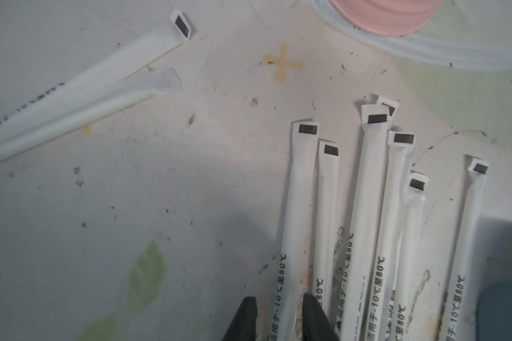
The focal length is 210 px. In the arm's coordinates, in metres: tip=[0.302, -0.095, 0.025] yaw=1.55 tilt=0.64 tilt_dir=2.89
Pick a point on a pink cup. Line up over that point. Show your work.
Pink cup: pixel (388, 8)
Going straight down, the gripper lands at: (273, 287)
Offset right in the image ≈ 0.063 m
Offset up in the image ≈ 0.144 m
Image right, in the arm's axes = (cos(yaw), sin(yaw)) = (cos(1.55), sin(1.55)) = (0.021, 1.000)
Image up, in the arm's axes = (-sin(yaw), cos(yaw)) = (-1.000, 0.021)
Move = offset right × image right + offset up × image up = 0.063 × (0.021, 1.000) + 0.144 × (-1.000, 0.021) = (-0.143, 0.066) m
New position = tip + move = (0.302, -0.095) + (-0.143, 0.066) = (0.159, -0.029) m
Distance to move = √((-0.143)² + 0.066²) = 0.157 m
Lined up already (within 0.02 m)? 0.157 ≥ 0.02, so no
